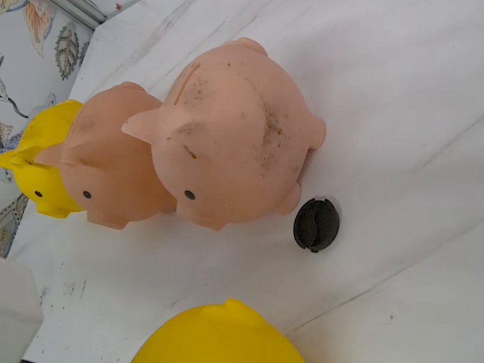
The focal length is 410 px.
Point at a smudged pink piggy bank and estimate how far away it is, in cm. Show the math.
Pixel: (234, 130)
Edge pixels: (168, 190), (300, 93)
Apparent size = √((300 - 168)² + (190 - 93)²) = 164 px
Real size ≈ 10.4 cm
Distance from the camera = focal length × real size / apparent size = 410 × 10.4 / 164 = 26.0 cm
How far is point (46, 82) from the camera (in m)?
0.752
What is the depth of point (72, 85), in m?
0.782
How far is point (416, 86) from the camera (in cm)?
28.0
